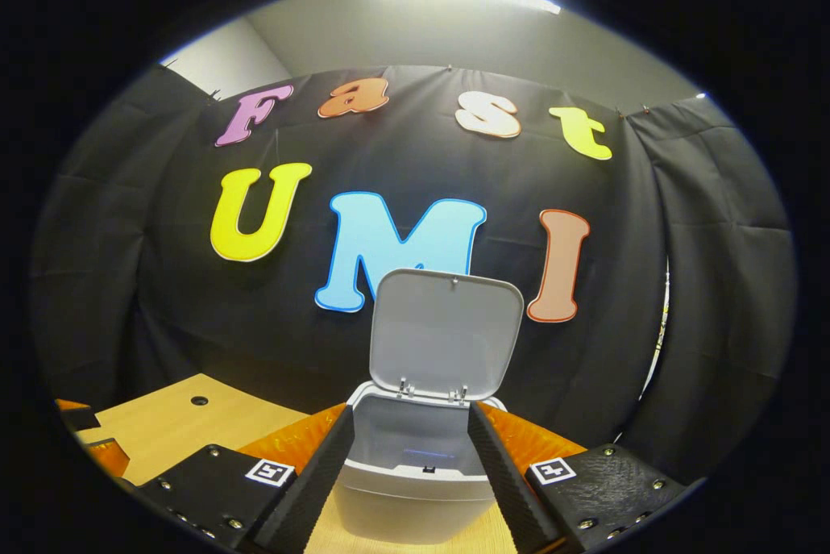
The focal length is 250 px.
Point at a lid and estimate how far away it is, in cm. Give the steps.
Position in the image: (446, 314)
Endpoints: (372, 326), (514, 343)
Size in pixels = √((514 − 372)² + (343 − 326)²) = 143 px
Actual size ≈ 18.3 cm
Depth = focal length × actual size / size in pixels = 250 × 18.3 / 143 = 32.0 cm
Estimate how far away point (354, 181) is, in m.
0.521
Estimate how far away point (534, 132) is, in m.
0.495
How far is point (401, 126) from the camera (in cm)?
51.4
